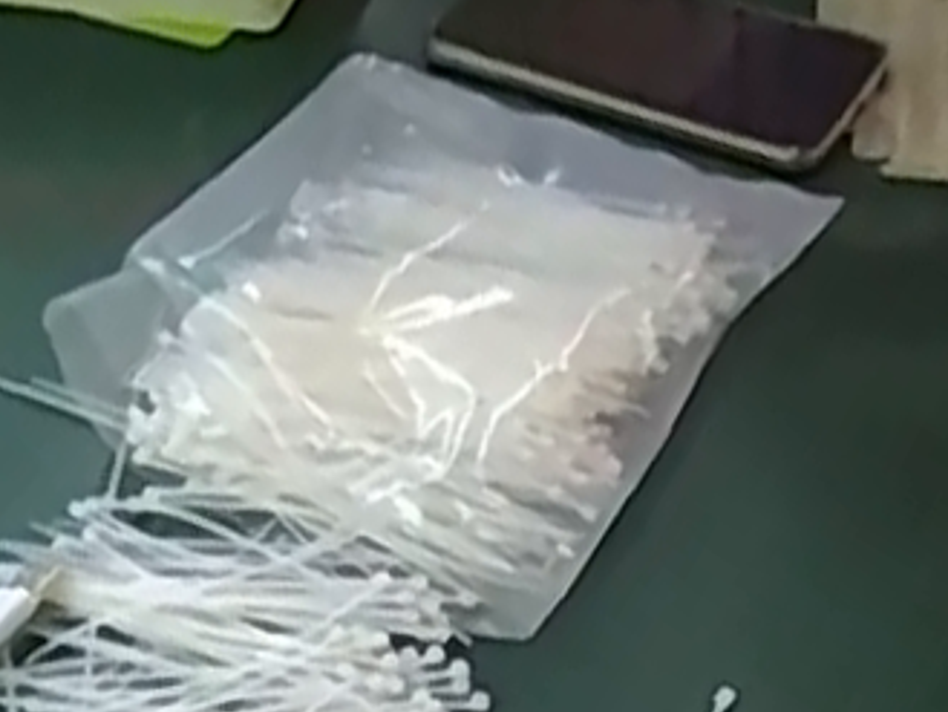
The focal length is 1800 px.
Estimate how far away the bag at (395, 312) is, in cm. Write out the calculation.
Endpoints: (50, 300), (584, 570)
Actual size ≈ 19.0 cm
Size in the image = √((584 − 50)² + (570 − 300)²) = 598 px
Depth = focal length × actual size ÷ size in the image = 1800 × 19.0 ÷ 598 = 57.2 cm
